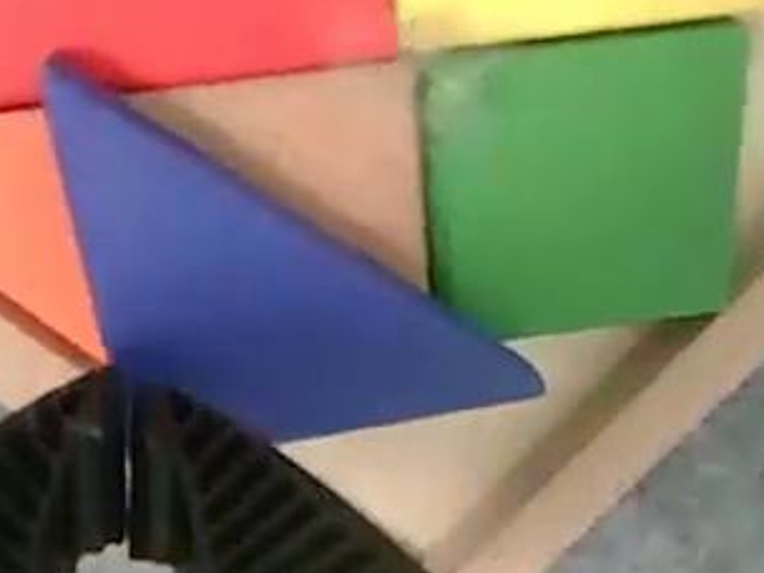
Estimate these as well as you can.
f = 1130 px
Input: If this image were mirrored top-to-bottom, would the green square then be to the left or right of the dark blue triangle? Format: JSON
Output: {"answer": "right"}
Input: If this photo were rotated a quarter turn counterclockwise, would the green square end up below or above the dark blue triangle? Format: JSON
Output: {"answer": "above"}
Input: If you slide a sheet of paper up over the printed photo from its bottom edge, which of the dark blue triangle or the green square gets hidden first? Format: JSON
Output: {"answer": "the dark blue triangle"}
Input: If you swept your eyes up from the bottom edge of the picture, which of the dark blue triangle or the green square would you come to first? Format: JSON
Output: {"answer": "the dark blue triangle"}
